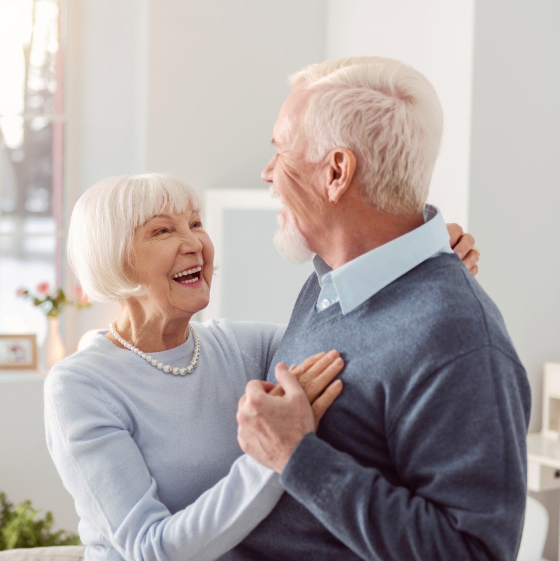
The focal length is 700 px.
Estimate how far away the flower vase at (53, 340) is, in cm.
384.0
